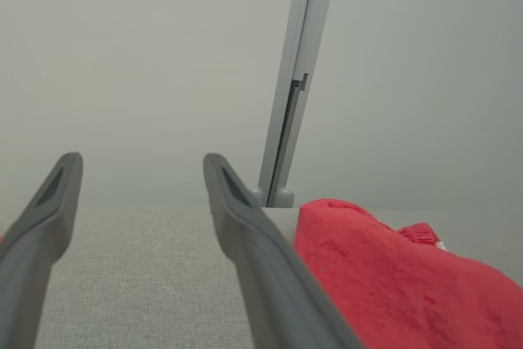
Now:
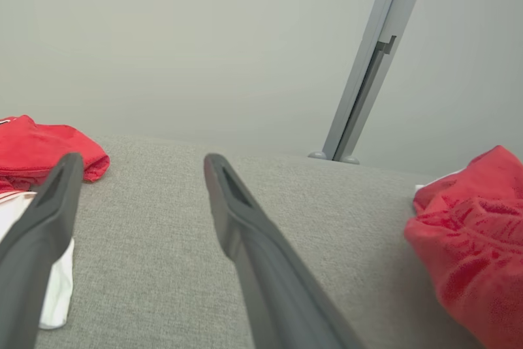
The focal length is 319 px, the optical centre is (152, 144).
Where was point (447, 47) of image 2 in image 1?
[355, 79]
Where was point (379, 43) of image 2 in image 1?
[294, 81]
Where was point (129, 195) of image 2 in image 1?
hidden
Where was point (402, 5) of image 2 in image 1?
[309, 45]
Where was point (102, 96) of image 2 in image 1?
[30, 155]
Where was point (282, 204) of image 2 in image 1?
[204, 281]
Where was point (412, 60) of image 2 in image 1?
[327, 94]
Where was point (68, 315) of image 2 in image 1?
out of view
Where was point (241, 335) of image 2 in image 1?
out of view
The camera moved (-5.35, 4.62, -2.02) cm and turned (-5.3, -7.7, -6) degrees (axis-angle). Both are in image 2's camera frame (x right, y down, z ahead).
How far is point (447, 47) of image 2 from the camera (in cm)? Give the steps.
Match in image 1: (355, 79)
Lens distortion: too large to triangulate
Depth ≈ 57.2 cm
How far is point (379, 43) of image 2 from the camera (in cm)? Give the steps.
Match in image 1: (294, 81)
Lens distortion: too large to triangulate
Depth ≈ 60.2 cm
